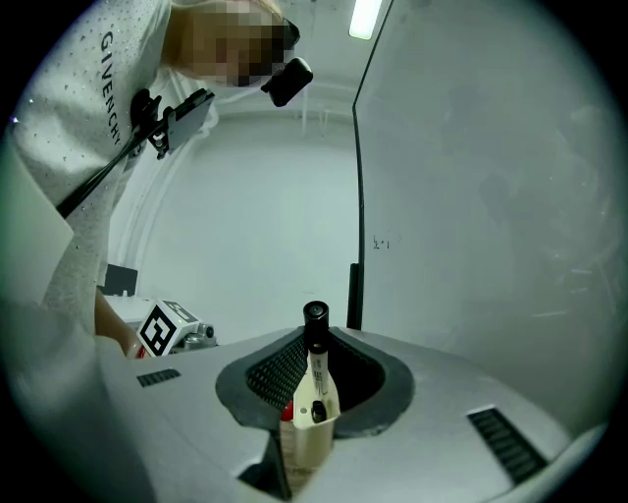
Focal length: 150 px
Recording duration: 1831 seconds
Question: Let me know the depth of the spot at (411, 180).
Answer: Along the camera's viewing axis, the spot at (411, 180) is 14.7 centimetres out.

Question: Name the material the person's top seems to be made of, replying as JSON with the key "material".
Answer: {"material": "fabric"}

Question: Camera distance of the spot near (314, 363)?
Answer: From the lens, the spot near (314, 363) is about 10.6 centimetres away.

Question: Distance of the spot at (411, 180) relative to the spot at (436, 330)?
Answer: A string stretched from the spot at (436, 330) to the spot at (411, 180) would measure 16.0 centimetres.

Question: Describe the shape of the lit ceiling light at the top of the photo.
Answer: a long rectangle

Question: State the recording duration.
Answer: 1831 seconds

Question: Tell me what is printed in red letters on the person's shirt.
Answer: The lettering on the shirt is black rather than red, and it reads GIVENCHY.

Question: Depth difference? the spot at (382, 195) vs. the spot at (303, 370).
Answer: The range offset of the spot at (382, 195) beyond the spot at (303, 370) is 12.5 centimetres.

